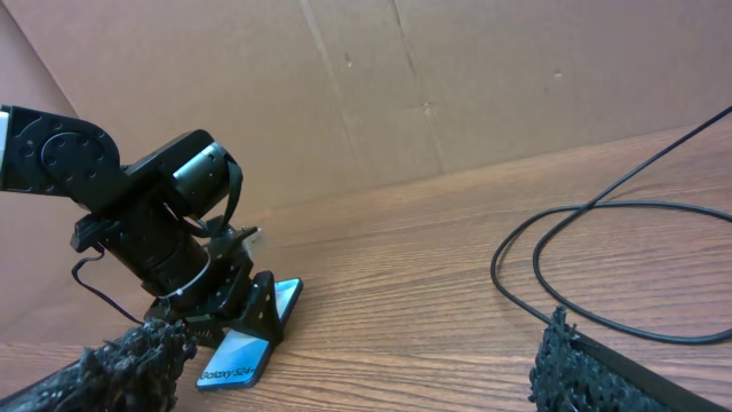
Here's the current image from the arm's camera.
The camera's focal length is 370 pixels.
So how far away from us is pixel (135,350) in this picture? Use inches.
Answer: 3.2
Which is farther out, pixel (693,244) or pixel (246,97)?
Answer: pixel (246,97)
Which of these is closer to the viewer: pixel (223,16) or pixel (498,221)?
Answer: pixel (498,221)
How much distance separates the camera from pixel (162,242)? Use inches.
Answer: 12.5
Guess how far pixel (644,223) is from the lens. Use inches.
Answer: 14.2
What's the 3D distance pixel (246,97) to pixel (498,221)? Use inches.
Answer: 20.2
